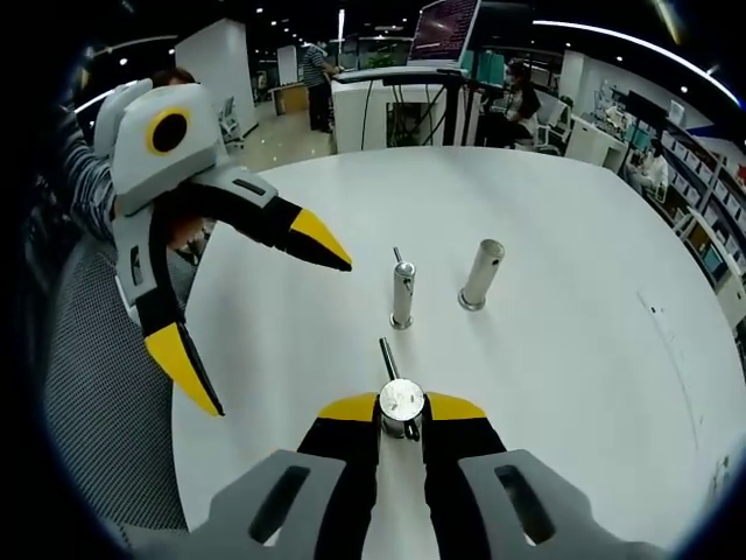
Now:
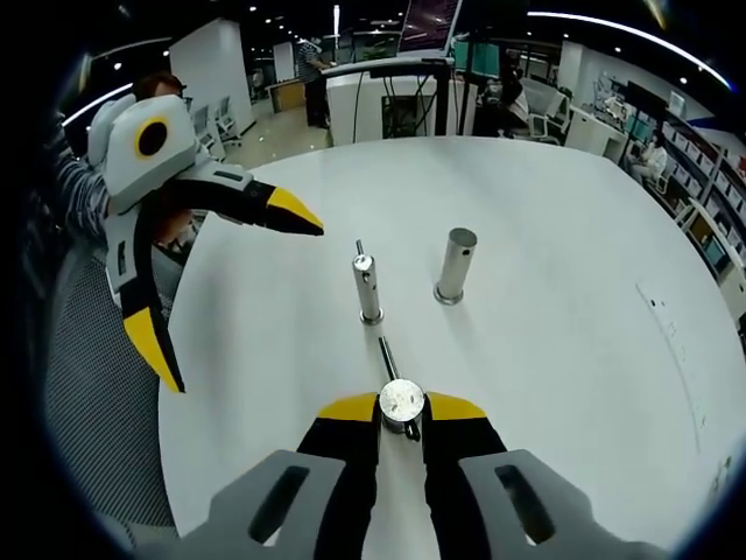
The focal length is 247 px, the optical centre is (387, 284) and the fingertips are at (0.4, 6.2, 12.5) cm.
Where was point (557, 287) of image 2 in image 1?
[567, 295]
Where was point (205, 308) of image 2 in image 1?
[223, 316]
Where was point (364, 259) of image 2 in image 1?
[407, 266]
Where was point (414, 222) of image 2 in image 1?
[434, 231]
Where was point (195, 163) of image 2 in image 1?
[215, 165]
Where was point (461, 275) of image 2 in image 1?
[486, 283]
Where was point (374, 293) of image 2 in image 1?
[410, 298]
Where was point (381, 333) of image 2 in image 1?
[409, 336]
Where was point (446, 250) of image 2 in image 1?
[475, 260]
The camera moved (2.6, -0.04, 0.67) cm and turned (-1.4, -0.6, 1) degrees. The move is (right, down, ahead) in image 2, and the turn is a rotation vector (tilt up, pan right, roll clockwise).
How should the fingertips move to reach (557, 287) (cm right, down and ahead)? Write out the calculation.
Same point in image 1: (567, 295)
Lens distortion: too large to triangulate
Estimated depth ≈ 21.0 cm
Right of the camera ≈ 17.4 cm
Down from the camera ≈ 0.3 cm
From the fingertips = (right, down, depth) - fingertips = (17.4, 0.3, 21.0) - (0.4, 6.2, 12.5) = (17.0, -5.9, 8.5) cm
Between the fingers? no
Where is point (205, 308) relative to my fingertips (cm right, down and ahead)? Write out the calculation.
Same point in image 1: (223, 316)
Lens distortion: too large to triangulate
Estimated depth ≈ 20.5 cm
Right of the camera ≈ -18.9 cm
Down from the camera ≈ 2.5 cm
From the fingertips = (right, down, depth) - fingertips = (-18.9, 2.5, 20.5) - (0.4, 6.2, 12.5) = (-19.3, -3.7, 8.0) cm
Between the fingers? no
